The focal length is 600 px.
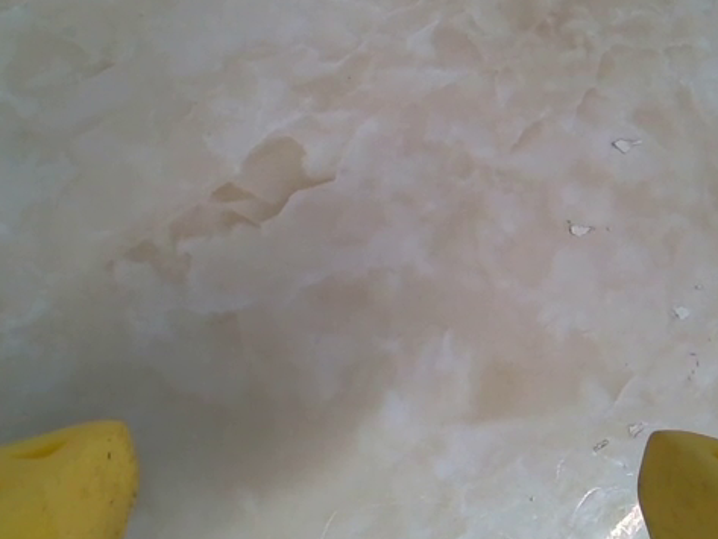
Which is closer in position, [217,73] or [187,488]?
[187,488]

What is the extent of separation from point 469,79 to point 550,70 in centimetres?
4.2

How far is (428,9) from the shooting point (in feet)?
0.864

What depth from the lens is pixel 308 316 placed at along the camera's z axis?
213 millimetres

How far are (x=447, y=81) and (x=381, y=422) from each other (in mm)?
145

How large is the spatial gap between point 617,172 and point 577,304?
67 mm

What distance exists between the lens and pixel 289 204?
22.3 centimetres

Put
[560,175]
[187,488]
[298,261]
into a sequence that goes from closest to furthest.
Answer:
[187,488], [298,261], [560,175]

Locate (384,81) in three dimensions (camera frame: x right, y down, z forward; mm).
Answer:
(11, -79, 248)

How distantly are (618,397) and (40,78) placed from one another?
0.810 ft

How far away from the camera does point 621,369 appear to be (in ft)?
0.754

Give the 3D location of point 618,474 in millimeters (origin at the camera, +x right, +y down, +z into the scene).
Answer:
(95, 75, 217)

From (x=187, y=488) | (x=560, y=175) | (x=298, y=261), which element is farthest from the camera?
(x=560, y=175)

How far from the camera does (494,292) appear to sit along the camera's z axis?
22.9cm

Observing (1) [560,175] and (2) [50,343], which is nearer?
(2) [50,343]

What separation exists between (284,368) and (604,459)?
4.79 inches

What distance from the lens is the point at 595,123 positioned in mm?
263

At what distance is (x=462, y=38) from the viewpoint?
0.860 ft

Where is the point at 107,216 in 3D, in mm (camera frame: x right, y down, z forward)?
(-87, -19, 209)

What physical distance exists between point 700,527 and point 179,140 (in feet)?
0.656

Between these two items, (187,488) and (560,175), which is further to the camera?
(560,175)

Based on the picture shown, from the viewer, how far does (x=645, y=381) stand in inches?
9.07

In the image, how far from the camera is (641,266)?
24.6 cm
